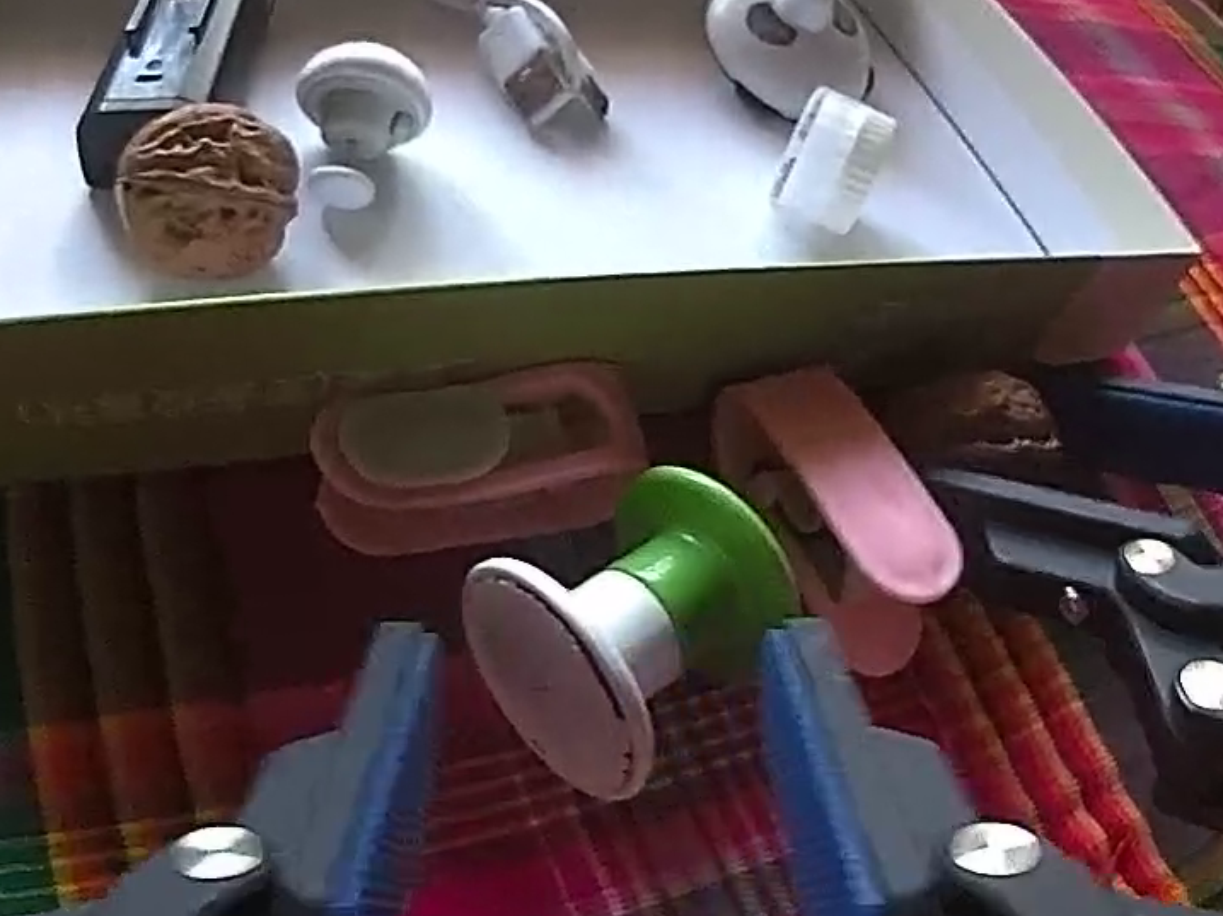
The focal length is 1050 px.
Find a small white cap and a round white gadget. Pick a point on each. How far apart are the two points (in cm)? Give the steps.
Small white cap: pixel (840, 142), depth ≈ 19.9 cm
Round white gadget: pixel (783, 34), depth ≈ 23.5 cm
Gap in the image plane ≈ 3.5 cm
Depth gap = 23.5 − 19.9 = 3.6 cm
Straight-line distance = √(gap in the image plane² + depth gap²) = √(3.5² + 3.6²) = 5.0 cm
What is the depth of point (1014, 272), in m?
0.173
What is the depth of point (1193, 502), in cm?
20.1
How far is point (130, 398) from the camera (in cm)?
12.9
